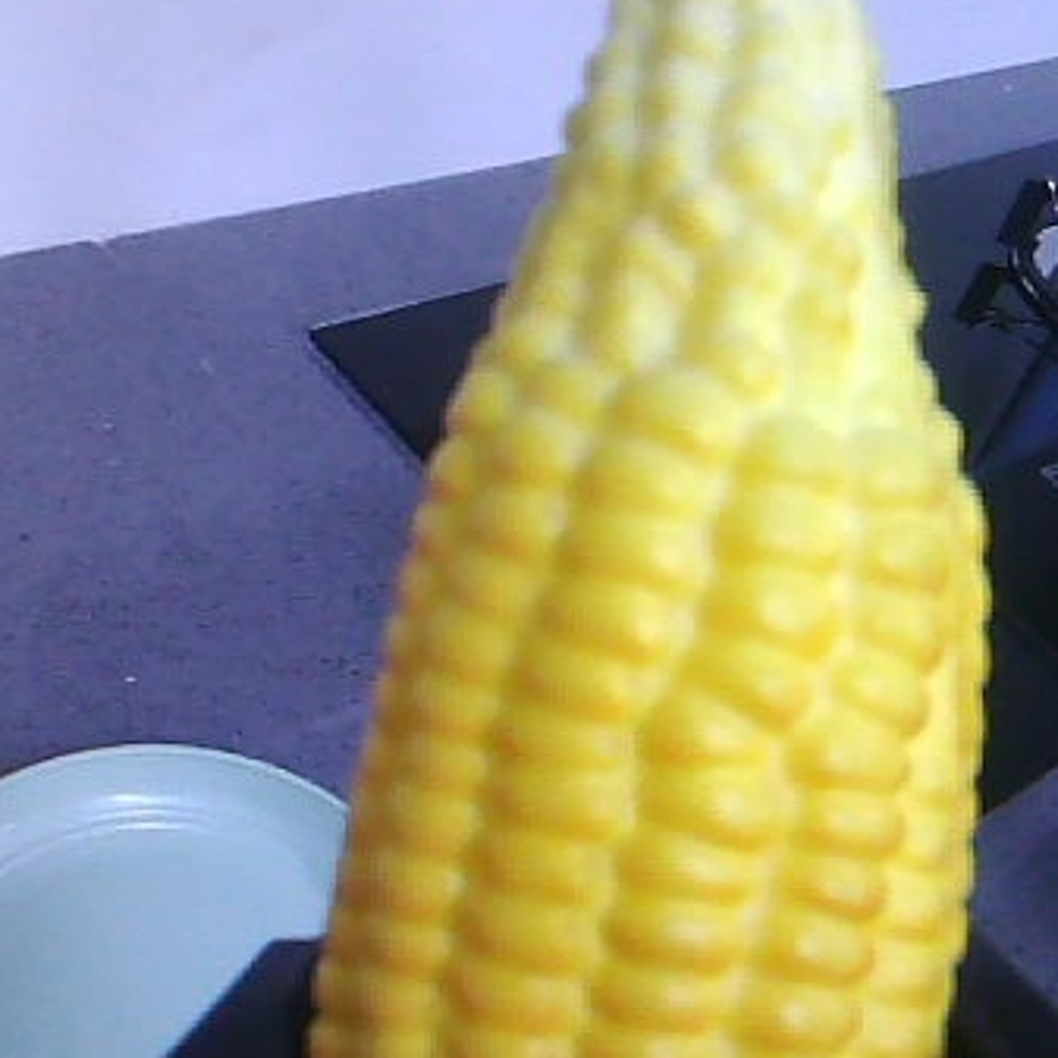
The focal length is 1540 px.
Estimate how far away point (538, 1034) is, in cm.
8.9
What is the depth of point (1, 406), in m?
0.705
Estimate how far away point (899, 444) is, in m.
0.092
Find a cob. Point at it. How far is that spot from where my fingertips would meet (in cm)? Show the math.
Where the fingertips would meet: at (612, 1016), depth ≈ 12.0 cm
Cob: at (648, 927), depth ≈ 8.7 cm
Ahead = object depth - fingertip depth = 8.7 - 12.0 = -3.3 cm
Right of the fingertips ≈ 0.2 cm
Down from the fingertips ≈ -1.3 cm
Total distance = sqrt(ahead^2 + right^2 + down^2) = sqrt((-3.3)^2 + 0.2^2 + (-1.3)^2) = 3.6 cm
